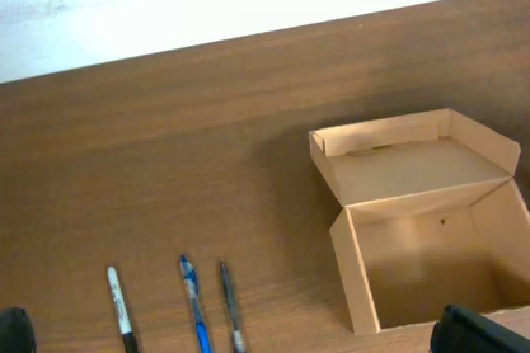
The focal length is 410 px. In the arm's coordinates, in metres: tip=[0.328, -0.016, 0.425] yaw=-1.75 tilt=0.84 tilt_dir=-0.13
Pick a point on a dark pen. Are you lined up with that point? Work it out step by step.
Dark pen: pixel (237, 339)
Spot straight below the gripper: (259, 342)
Error right in the image ~ -0.027 m
Error up in the image ~ 0.003 m
Image right, in the arm's axes = (cos(yaw), sin(yaw)) = (cos(-1.75), sin(-1.75)) = (-0.178, -0.984)
Image up, in the arm's axes = (-sin(yaw), cos(yaw)) = (0.984, -0.178)
Move = error right * image right + error up * image up = -0.027 * (-0.178, -0.984) + 0.003 * (0.984, -0.178) = (0.008, 0.026) m
New position = tip + move = (0.328, -0.016) + (0.008, 0.026) = (0.336, 0.010) m
Length of the move = sqrt(0.008**2 + 0.026**2) = 0.027 m
Lined up (within 0.02 m)? 0.027 >= 0.02, so no
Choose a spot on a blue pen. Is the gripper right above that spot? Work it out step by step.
Blue pen: pixel (190, 276)
Spot straight below the gripper: (259, 342)
Error right in the image ~ -0.089 m
Error up in the image ~ 0.079 m
Image right, in the arm's axes = (cos(yaw), sin(yaw)) = (cos(-1.75), sin(-1.75)) = (-0.178, -0.984)
Image up, in the arm's axes = (-sin(yaw), cos(yaw)) = (0.984, -0.178)
Move = error right * image right + error up * image up = -0.089 * (-0.178, -0.984) + 0.079 * (0.984, -0.178) = (0.094, 0.074) m
New position = tip + move = (0.328, -0.016) + (0.094, 0.074) = (0.422, 0.058) m
Length of the move = sqrt(0.094**2 + 0.074**2) = 0.120 m
Lined up (within 0.02 m)? 0.120 >= 0.02, so no
